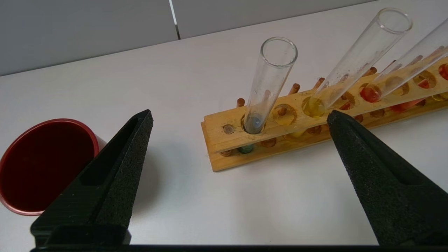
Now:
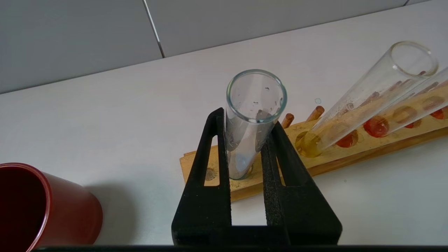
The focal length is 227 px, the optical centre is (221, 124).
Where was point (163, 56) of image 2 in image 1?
[179, 38]
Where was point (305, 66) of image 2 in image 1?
[309, 49]
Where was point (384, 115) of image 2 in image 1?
[378, 84]
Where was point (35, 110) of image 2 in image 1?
[65, 84]
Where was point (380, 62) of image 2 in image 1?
[371, 23]
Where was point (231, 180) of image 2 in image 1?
[248, 134]
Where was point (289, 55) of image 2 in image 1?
[294, 39]
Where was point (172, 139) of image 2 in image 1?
[190, 110]
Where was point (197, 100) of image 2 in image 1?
[211, 77]
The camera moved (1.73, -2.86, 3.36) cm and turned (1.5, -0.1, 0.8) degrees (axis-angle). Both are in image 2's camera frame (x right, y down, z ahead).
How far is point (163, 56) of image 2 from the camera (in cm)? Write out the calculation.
Match in image 1: (179, 38)
Lens distortion: small
With the camera's turn undone = (179, 38) rotated by (-1.5, 0.1, -0.8) degrees = (179, 45)
Disparity in x = 179 - 163 = 16 px
Pixels from centre = 179 - 221 = -42 px
Depth = (focal length * move right - pixels from centre * move ahead) / disparity = (227 * 1.73 - (-42) * 3.36) / 16 = (392.71 - (-141.12)) / 16 = 533.83 / 16 = 33.4 cm
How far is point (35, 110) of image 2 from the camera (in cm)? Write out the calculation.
Match in image 1: (65, 84)
Lens distortion: small
With the camera's turn undone = (65, 84) rotated by (-1.5, 0.1, -0.8) degrees = (66, 92)
Disparity in x = 66 - 35 = 31 px
Pixels from centre = 66 - 221 = -155 px
Depth = (focal length * move right - pixels from centre * move ahead) / disparity = (227 * 1.73 - (-155) * 3.36) / 31 = (392.71 - (-520.8)) / 31 = 913.51 / 31 = 29.5 cm
